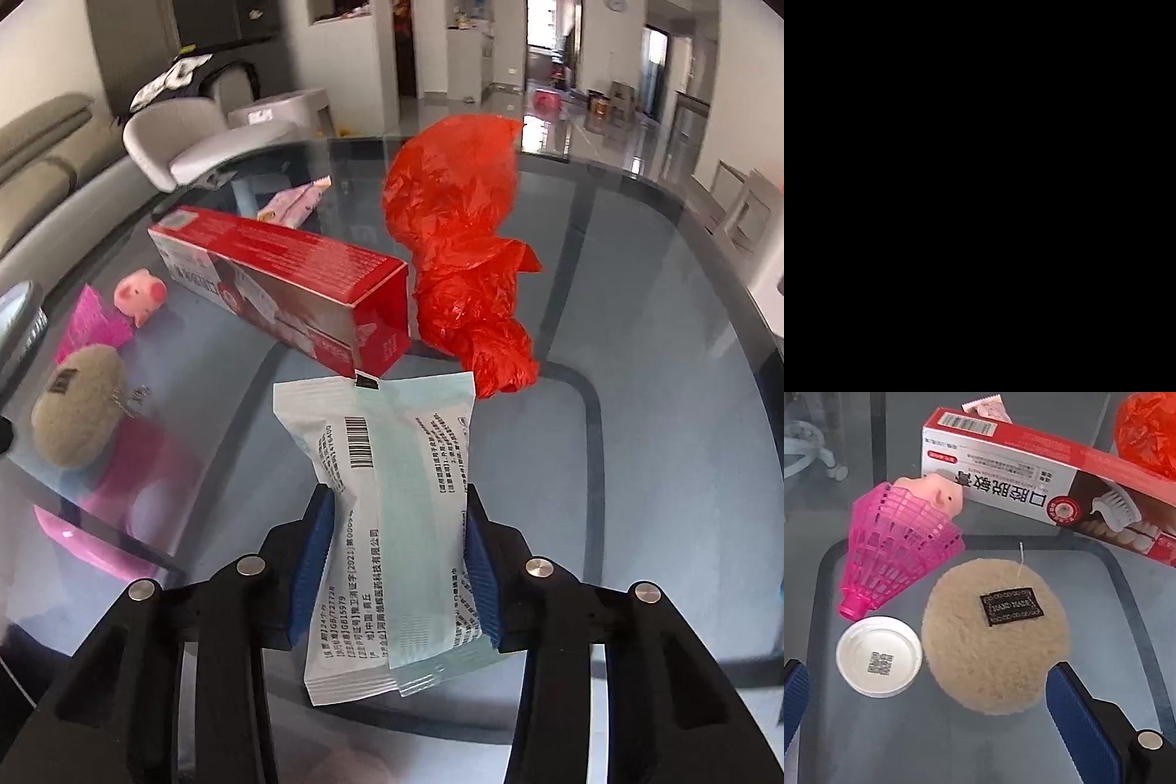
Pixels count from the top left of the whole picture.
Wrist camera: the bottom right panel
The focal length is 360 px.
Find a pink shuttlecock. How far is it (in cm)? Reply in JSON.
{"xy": [896, 547], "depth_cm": 18.2}
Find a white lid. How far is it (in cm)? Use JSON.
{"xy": [879, 656], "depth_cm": 17.1}
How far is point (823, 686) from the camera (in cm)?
17.5
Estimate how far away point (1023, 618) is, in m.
0.142
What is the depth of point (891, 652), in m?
0.172
